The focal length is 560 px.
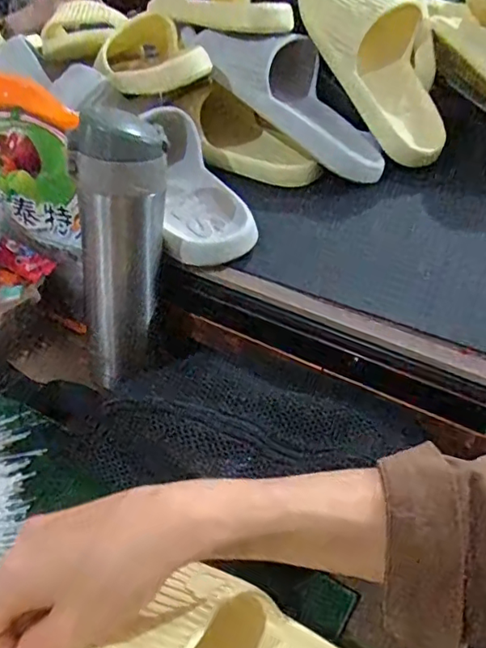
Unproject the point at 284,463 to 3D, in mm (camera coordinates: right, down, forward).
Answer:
(35, 117, 471)

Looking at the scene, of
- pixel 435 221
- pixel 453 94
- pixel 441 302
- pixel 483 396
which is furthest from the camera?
pixel 441 302

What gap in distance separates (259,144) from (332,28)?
17.6cm

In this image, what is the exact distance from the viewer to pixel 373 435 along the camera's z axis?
44.2 cm

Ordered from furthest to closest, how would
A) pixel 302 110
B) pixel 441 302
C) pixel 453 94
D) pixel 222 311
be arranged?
pixel 441 302
pixel 453 94
pixel 302 110
pixel 222 311

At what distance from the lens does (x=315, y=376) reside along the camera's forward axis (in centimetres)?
46.5

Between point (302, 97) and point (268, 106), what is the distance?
54 millimetres

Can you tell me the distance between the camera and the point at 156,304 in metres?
0.493

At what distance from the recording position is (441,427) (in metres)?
0.416

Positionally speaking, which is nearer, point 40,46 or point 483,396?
point 483,396

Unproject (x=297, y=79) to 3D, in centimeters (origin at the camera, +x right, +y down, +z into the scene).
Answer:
(5.6, -25.3, 59.4)

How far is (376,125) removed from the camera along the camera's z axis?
602 mm

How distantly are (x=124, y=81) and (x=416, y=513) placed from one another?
0.515m

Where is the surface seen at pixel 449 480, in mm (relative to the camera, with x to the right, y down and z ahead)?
(102, 78, 278)

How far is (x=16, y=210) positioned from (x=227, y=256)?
211 millimetres

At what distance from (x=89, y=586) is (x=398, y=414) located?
10.46 inches

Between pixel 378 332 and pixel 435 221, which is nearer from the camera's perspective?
pixel 378 332

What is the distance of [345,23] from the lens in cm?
63.9

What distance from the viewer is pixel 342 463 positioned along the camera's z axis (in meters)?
0.457

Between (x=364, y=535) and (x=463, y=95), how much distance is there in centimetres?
57.5

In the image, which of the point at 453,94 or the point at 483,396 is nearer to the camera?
the point at 483,396

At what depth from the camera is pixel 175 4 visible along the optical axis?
652mm

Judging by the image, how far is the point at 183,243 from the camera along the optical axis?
0.458 metres
